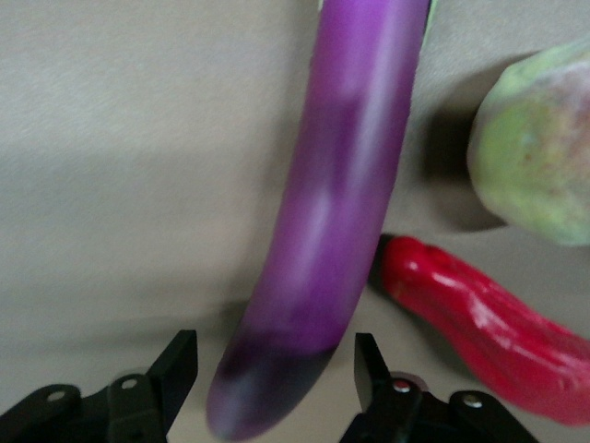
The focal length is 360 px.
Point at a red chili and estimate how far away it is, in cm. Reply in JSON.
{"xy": [529, 359], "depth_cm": 14.2}
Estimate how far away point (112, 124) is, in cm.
14.2
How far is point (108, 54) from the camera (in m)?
0.135
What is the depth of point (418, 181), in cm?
15.5
